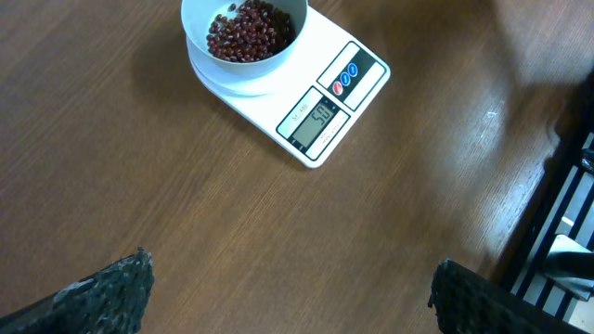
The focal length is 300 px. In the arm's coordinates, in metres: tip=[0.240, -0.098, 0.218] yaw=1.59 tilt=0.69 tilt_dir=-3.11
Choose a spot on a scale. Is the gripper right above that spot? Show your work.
Scale: at (303, 102)
Spot straight below the gripper: (298, 249)
Gap right in the picture ≈ 0.005 m
Gap up in the picture ≈ 0.157 m
Picture right, in the arm's axes = (cos(yaw), sin(yaw)) = (cos(1.59), sin(1.59)) = (-0.019, 1.000)
Picture up, in the arm's axes = (-sin(yaw), cos(yaw)) = (-1.000, -0.019)
Move = gap right × picture right + gap up × picture up = 0.005 × (-0.019, 1.000) + 0.157 × (-1.000, -0.019) = (-0.157, 0.002) m
New position = tip + move = (0.240, -0.098) + (-0.157, 0.002) = (0.083, -0.096) m
Length of the move = √((-0.157)² + 0.002²) = 0.157 m
Lined up (within 0.02 m)? 0.157 ≥ 0.02, so no
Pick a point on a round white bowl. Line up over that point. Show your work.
Round white bowl: at (192, 19)
Spot straight below the gripper: (298, 249)
Gap right in the picture ≈ -0.105 m
Gap up in the picture ≈ 0.220 m
Picture right, in the arm's axes = (cos(yaw), sin(yaw)) = (cos(1.59), sin(1.59)) = (-0.019, 1.000)
Picture up, in the arm's axes = (-sin(yaw), cos(yaw)) = (-1.000, -0.019)
Move = gap right × picture right + gap up × picture up = -0.105 × (-0.019, 1.000) + 0.220 × (-1.000, -0.019) = (-0.218, -0.109) m
New position = tip + move = (0.240, -0.098) + (-0.218, -0.109) = (0.022, -0.207) m
Length of the move = √((-0.218)² + (-0.109)²) = 0.244 m
Lined up before moving (within 0.02 m)? 0.244 ≥ 0.02, so no
